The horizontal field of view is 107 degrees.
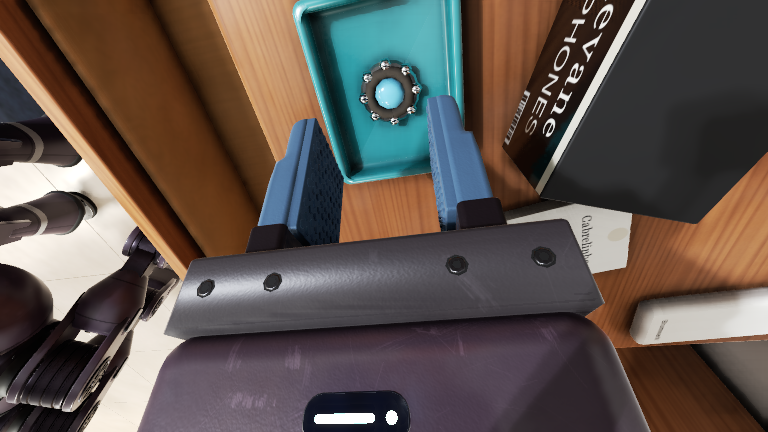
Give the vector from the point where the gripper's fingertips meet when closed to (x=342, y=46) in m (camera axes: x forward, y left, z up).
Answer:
(0.030, 0.021, 0.061)

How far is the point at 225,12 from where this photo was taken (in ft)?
0.512

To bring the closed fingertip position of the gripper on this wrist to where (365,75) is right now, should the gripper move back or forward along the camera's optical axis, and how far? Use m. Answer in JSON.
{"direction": "forward", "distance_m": 0.031}

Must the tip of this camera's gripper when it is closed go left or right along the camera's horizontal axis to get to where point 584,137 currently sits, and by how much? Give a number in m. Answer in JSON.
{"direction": "right", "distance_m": 0.084}

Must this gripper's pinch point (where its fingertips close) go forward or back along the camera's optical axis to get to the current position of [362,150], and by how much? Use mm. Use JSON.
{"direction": "forward", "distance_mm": 63}

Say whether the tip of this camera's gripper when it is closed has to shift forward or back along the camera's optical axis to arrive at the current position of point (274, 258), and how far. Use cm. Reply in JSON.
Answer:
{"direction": "back", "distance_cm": 5.5}

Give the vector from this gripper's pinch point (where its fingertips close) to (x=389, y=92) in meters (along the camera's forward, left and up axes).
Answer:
(0.034, -0.005, 0.037)

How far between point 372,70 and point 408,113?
31 mm

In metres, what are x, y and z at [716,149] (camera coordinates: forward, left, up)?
(0.119, -0.137, 0.027)

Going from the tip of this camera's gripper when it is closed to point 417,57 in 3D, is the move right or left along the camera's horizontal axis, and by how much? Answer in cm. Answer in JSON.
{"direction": "right", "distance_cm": 2.0}

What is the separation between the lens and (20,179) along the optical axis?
34.36 inches

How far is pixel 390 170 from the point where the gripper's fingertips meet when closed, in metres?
0.060

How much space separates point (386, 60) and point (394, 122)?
1.29 inches

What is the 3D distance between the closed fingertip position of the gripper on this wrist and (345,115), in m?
0.063

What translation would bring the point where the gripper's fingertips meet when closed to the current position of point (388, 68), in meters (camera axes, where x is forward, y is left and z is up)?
(0.029, -0.004, 0.048)

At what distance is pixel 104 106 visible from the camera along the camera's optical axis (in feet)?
0.932

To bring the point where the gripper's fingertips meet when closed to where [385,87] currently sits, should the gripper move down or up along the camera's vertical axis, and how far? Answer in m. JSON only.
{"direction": "up", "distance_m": 0.039}

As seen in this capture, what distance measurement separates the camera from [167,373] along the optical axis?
0.061m

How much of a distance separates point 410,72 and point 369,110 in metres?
0.031

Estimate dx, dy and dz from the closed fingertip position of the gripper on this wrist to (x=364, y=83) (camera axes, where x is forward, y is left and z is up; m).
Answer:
(0.037, 0.009, 0.043)
